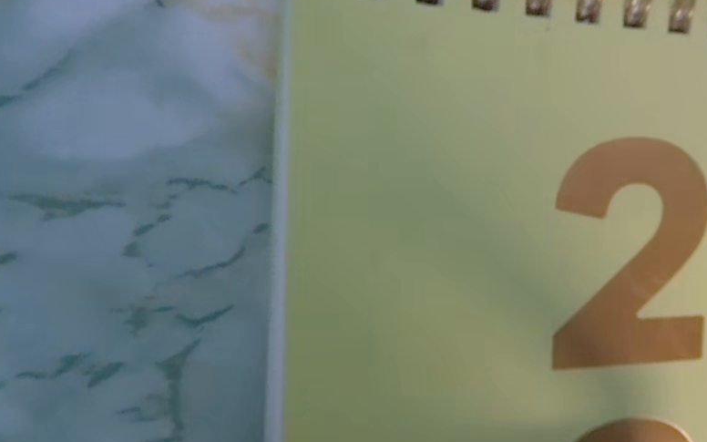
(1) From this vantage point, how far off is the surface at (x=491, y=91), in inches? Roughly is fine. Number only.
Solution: 4
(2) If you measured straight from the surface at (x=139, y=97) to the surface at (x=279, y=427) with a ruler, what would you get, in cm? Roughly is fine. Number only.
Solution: 5
